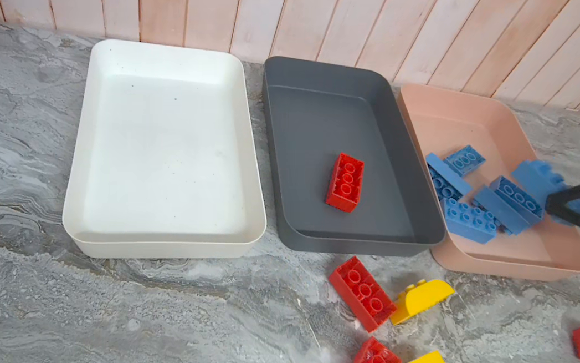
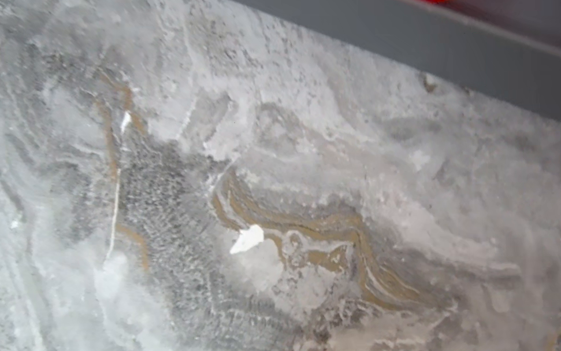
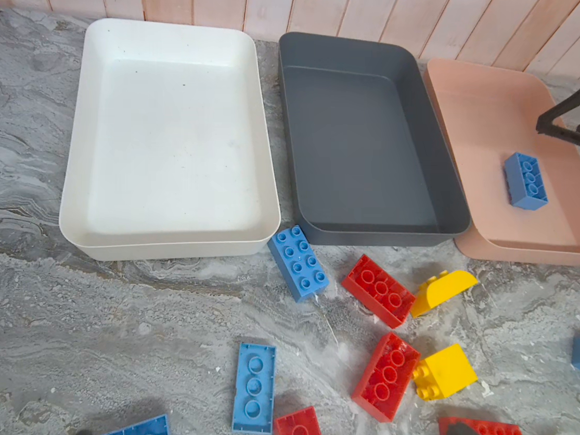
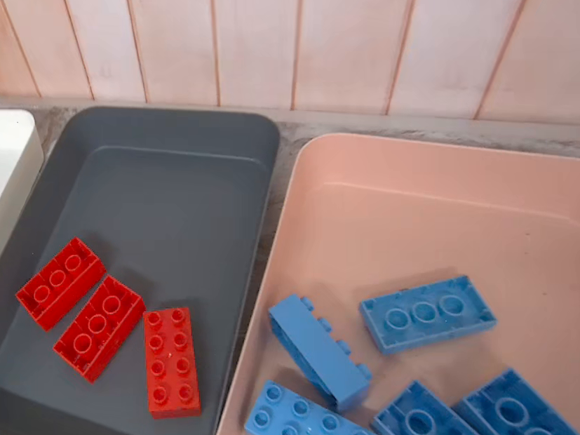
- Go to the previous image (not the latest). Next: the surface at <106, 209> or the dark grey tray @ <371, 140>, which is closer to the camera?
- the surface at <106, 209>
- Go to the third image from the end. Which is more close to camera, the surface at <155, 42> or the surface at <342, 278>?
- the surface at <342, 278>
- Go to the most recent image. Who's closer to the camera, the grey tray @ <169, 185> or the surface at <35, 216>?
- the surface at <35, 216>
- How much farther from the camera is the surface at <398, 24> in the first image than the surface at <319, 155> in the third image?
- 19.8 cm
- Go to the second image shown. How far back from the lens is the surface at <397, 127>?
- 13.1 cm
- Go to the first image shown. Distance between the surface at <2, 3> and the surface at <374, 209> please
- 56.1 cm
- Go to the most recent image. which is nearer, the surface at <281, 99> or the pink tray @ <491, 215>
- the pink tray @ <491, 215>
